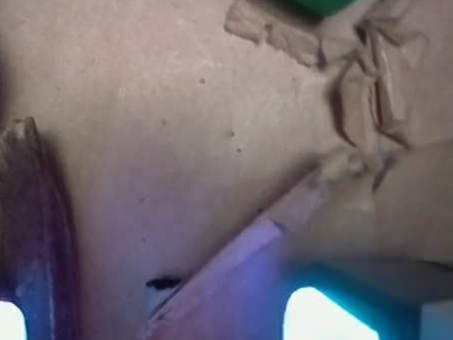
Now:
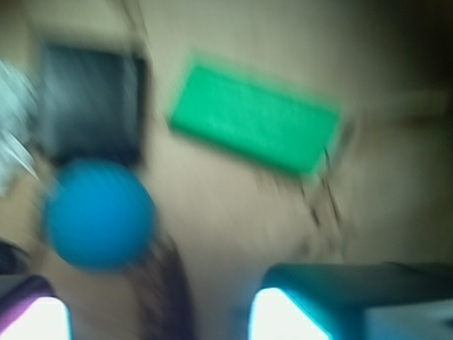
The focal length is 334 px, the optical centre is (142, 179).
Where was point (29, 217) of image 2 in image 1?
out of view
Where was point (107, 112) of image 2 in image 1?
out of view
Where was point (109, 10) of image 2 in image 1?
out of view
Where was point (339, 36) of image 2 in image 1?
out of view
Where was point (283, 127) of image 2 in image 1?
out of view
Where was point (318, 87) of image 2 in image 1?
out of view
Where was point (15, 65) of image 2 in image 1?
out of view
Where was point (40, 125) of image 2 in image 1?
out of view
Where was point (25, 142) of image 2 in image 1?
out of view
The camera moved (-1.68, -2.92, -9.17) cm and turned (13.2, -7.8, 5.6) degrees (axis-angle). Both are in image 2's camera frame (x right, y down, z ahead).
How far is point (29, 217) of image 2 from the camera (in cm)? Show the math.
In image 1: out of view, so can't triangulate
Depth ≈ 14.7 cm
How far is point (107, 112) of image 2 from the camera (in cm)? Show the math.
In image 1: out of view, so can't triangulate
Depth ≈ 12.2 cm
